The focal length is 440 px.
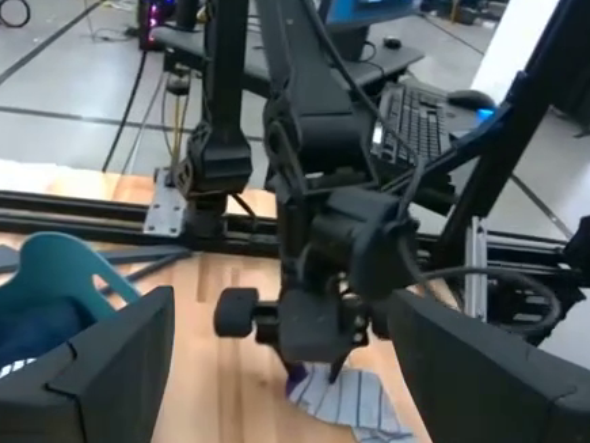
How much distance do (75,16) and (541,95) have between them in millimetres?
4731

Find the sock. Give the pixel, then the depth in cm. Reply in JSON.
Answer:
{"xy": [349, 394], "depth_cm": 46.6}

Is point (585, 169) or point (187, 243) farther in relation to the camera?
point (585, 169)

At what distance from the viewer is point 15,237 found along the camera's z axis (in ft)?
1.771

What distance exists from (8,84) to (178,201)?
2.920 m

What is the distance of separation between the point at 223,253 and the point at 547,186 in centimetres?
296.9

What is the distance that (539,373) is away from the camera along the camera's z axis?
69 millimetres

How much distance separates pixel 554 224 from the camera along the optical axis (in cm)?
262.6

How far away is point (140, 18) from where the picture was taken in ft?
12.745

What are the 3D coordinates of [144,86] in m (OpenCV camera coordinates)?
(-1.122, -1.005, 3.171)

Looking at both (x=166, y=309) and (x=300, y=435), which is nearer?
(x=166, y=309)

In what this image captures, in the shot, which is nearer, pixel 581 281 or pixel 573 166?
pixel 581 281

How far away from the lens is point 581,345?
1898mm

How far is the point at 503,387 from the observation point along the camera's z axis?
0.071 metres

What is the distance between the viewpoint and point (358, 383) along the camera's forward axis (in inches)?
18.88

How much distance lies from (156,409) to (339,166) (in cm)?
30.3

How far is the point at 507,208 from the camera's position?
2687 mm

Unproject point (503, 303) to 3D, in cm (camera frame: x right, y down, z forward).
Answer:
(31.4, 12.5, 70.1)
